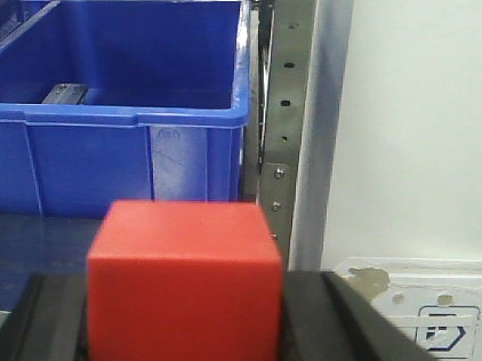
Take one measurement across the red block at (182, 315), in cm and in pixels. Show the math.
Physical size ≈ 3.2 cm
Edges: (88, 314), (279, 317)
Size in the image = √((279 − 88)² + (317 − 314)²) = 191 px
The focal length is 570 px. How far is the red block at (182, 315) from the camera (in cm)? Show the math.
Depth = focal length × physical size ÷ size in the image = 570 × 3.2 ÷ 191 = 9.5 cm
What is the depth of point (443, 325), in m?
0.865
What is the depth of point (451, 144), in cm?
79.1
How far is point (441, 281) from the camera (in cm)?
85.1
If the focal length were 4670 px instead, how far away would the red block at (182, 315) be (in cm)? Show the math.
Depth = focal length × physical size ÷ size in the image = 4670 × 3.2 ÷ 191 = 78.2 cm
